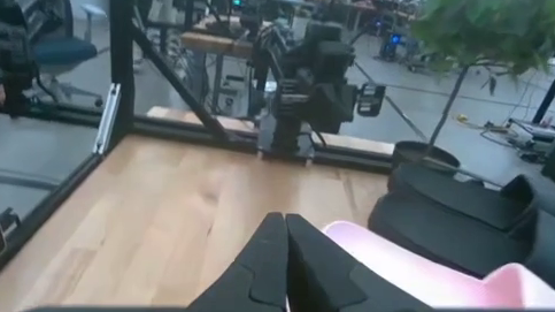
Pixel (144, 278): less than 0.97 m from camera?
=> yes
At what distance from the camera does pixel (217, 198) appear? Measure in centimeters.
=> 64.5 cm
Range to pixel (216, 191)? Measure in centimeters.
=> 66.3 cm
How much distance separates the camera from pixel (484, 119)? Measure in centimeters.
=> 422.7 cm
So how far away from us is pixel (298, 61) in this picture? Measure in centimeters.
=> 69.7 cm
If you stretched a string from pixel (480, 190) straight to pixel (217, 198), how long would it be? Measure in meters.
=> 0.397 m
